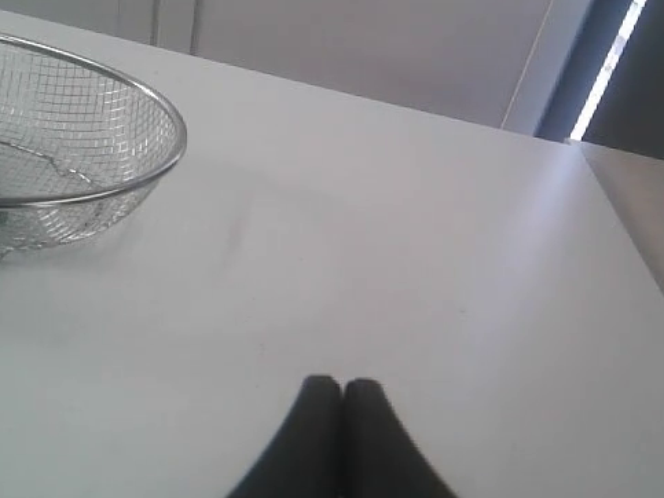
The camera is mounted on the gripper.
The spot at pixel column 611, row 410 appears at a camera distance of 15.2in.
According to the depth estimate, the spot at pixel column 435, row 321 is 16.6in from the camera.
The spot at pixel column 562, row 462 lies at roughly 13.6in from the camera.
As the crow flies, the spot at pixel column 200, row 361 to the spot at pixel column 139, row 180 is 4.0in.
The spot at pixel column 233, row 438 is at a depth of 12.5in.
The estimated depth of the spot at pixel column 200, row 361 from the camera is 14.0in.
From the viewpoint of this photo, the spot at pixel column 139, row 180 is 14.3in away.
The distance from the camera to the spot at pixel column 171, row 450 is 12.0in.
